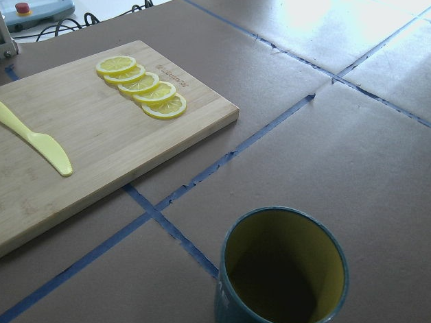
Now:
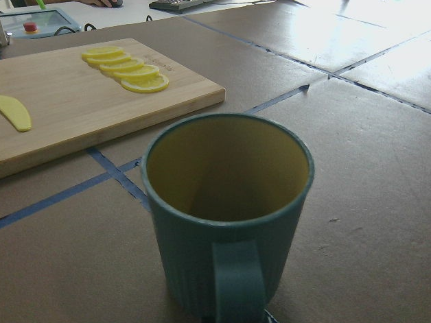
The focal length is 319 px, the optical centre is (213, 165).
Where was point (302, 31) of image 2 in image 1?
[305, 16]
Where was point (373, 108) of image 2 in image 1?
[374, 120]
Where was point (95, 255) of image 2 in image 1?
[154, 299]
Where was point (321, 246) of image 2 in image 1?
hidden
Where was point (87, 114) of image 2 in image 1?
[119, 151]
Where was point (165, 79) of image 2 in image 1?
[183, 100]
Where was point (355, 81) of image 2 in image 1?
[357, 86]
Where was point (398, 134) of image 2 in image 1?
[395, 151]
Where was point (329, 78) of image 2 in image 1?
[333, 83]
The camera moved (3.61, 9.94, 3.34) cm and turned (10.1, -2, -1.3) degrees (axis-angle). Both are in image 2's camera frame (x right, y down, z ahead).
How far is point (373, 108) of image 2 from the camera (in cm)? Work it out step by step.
In image 1: (374, 120)
Lens distortion: small
Without the rotation = (374, 120) rotated by (-10.1, 2, 1.3) degrees = (387, 180)
Disparity in y = 180 - 108 = 72 px
Pixels from centre = 180 - 165 = 15 px
Depth = (focal length × move down - pixels from centre × move ahead) / disparity = (319 × 9.94 - 15 × 3.34) / 72 = (3170.86 - 50.1) / 72 = 3120.76 / 72 = 43.3 cm
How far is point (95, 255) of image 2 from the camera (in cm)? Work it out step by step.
In image 1: (154, 299)
Lens distortion: small
Without the rotation = (154, 299) rotated by (-10.1, 2, 1.3) degrees = (156, 369)
Disparity in y = 369 - 255 = 114 px
Pixels from centre = 369 - 165 = 204 px
Depth = (focal length × move down - pixels from centre × move ahead) / disparity = (319 × 9.94 - 204 × 3.34) / 114 = (3170.86 - 681.36) / 114 = 2489.5 / 114 = 21.8 cm
